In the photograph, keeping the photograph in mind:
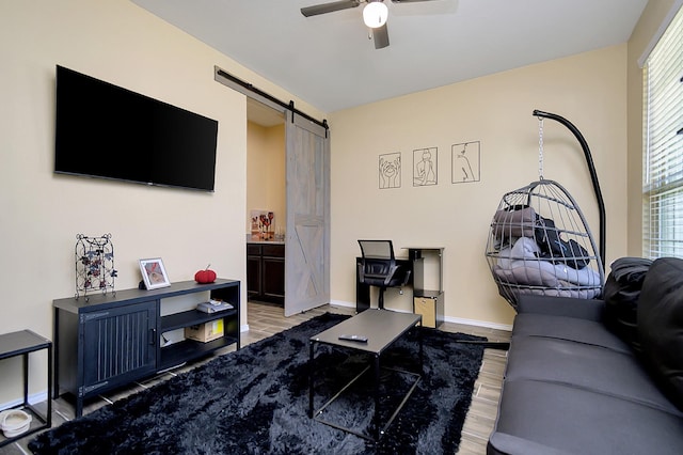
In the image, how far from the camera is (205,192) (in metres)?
3.19

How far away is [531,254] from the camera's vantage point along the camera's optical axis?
2.55 m

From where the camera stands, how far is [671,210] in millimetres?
2246

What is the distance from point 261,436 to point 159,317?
120 centimetres

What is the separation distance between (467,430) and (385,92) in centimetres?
395

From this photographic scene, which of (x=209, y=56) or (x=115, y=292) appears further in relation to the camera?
(x=209, y=56)

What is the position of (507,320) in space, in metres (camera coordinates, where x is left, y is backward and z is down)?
(-1.97, -3.68, 1.11)

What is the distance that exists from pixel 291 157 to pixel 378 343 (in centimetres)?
302

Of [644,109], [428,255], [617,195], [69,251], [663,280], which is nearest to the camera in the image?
[663,280]

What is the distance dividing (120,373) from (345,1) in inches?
120

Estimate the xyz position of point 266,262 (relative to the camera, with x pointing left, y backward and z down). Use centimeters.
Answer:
(119, -489, 55)

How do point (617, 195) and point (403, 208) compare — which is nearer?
point (617, 195)

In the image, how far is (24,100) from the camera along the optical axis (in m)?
2.04

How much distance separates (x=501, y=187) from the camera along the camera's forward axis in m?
3.74

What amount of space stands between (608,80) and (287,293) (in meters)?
4.31

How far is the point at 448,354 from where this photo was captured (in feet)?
9.34

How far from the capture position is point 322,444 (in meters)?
1.63

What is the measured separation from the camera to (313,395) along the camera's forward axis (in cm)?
196

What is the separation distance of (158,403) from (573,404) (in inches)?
89.3

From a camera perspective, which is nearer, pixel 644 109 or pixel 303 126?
pixel 644 109

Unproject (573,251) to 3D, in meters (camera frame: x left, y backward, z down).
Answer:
(-1.94, -2.60, 0.20)

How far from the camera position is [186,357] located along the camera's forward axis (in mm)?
2531

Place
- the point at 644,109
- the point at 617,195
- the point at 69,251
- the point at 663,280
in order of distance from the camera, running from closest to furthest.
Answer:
the point at 663,280, the point at 69,251, the point at 644,109, the point at 617,195
